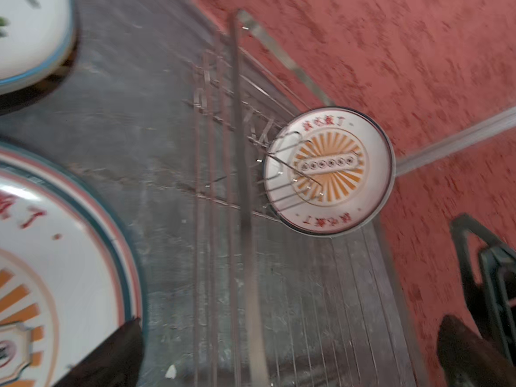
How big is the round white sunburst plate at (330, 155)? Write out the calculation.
Physical span ≈ 17.6 cm
Edges: (265, 187), (393, 155)
Span in pixels = sqrt((393 - 265)^2 + (187 - 155)^2) = 132 px
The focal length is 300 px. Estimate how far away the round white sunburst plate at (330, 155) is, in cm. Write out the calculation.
Distance from the camera = focal length * physical span / span in pixels = 300 * 17.6 / 132 = 40.0 cm
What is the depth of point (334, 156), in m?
0.42
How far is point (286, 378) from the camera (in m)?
0.34
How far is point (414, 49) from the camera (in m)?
0.61
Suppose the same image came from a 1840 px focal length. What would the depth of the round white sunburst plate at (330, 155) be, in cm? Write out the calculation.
Distance from the camera = focal length * physical span / span in pixels = 1840 * 17.6 / 132 = 245.3 cm
